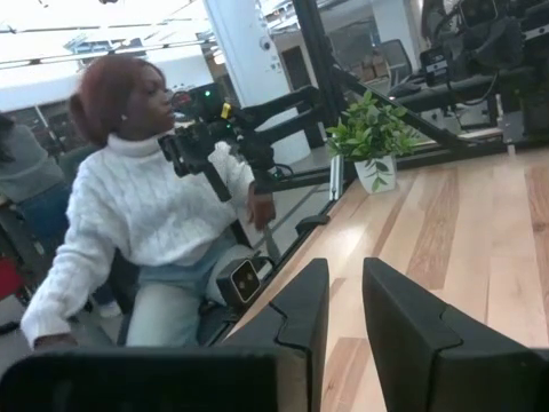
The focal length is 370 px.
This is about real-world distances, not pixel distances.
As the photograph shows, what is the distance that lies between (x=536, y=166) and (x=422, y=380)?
61.6 centimetres

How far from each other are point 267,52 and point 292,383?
3.541 m

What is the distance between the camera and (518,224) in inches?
16.49

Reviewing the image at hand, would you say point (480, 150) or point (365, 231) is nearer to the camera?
point (365, 231)

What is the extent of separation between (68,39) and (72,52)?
0.432ft

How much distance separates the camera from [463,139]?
683 mm

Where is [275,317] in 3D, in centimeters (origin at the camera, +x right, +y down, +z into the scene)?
(0.0, 2.1, 7.0)

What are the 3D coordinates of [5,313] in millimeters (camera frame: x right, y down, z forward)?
(-2097, 839, 3105)

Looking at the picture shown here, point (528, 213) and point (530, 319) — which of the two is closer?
point (530, 319)

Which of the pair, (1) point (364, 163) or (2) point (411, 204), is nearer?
(2) point (411, 204)

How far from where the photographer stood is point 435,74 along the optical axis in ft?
1.810

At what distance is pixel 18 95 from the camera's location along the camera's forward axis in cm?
430.2

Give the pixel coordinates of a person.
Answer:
(161, 218)

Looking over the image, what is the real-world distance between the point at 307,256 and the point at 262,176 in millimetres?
410

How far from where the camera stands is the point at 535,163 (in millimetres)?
552

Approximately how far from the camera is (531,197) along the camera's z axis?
1.528 feet

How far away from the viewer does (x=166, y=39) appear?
4662 mm

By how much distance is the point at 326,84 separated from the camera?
73.7 cm
